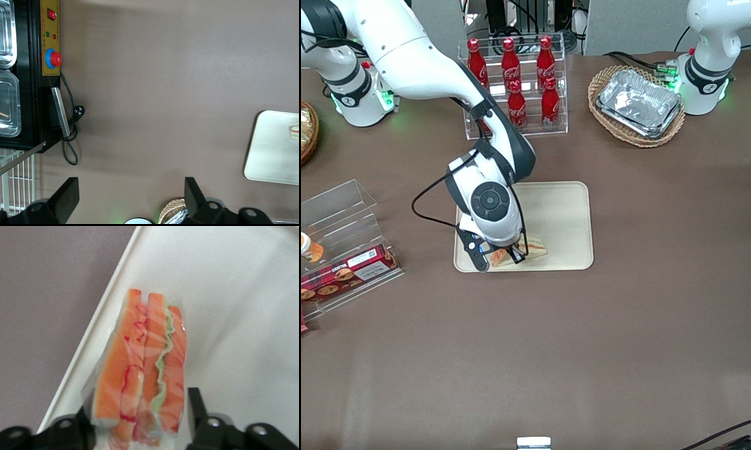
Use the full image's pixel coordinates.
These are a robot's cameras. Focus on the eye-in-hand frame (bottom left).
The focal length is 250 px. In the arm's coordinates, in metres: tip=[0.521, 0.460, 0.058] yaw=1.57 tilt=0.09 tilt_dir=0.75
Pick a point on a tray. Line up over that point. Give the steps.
Tray: at (258, 284)
Spot straight below the gripper: (147, 397)
Error right in the picture ≈ 0.096 m
Error up in the picture ≈ 0.061 m
Picture right, in the arm's axes = (cos(yaw), sin(yaw)) = (cos(1.57), sin(1.57)) = (0.001, 1.000)
Picture up, in the arm's axes = (-sin(yaw), cos(yaw)) = (-1.000, 0.001)
Move = error right × picture right + error up × picture up = 0.096 × (0.001, 1.000) + 0.061 × (-1.000, 0.001) = (-0.061, 0.096) m
Goal = tip + move = (0.521, 0.460) + (-0.061, 0.096) = (0.460, 0.556) m
Length of the move = √((-0.061)² + 0.096²) = 0.114 m
Lined up to begin with (within 0.02 m)? 0.114 ≥ 0.02, so no
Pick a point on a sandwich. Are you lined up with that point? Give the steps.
Sandwich: at (145, 370)
Spot straight below the gripper: (147, 397)
Error right in the picture ≈ 0.000 m
Error up in the picture ≈ 0.024 m
Picture right, in the arm's axes = (cos(yaw), sin(yaw)) = (cos(1.57), sin(1.57)) = (0.001, 1.000)
Picture up, in the arm's axes = (-sin(yaw), cos(yaw)) = (-1.000, 0.001)
Move = error right × picture right + error up × picture up = 0.000 × (0.001, 1.000) + 0.024 × (-1.000, 0.001) = (-0.024, 0.000) m
Goal = tip + move = (0.521, 0.460) + (-0.024, 0.000) = (0.497, 0.460) m
Length of the move = √((-0.024)² + 0.000²) = 0.024 m
Lined up (within 0.02 m)? 0.024 ≥ 0.02, so no
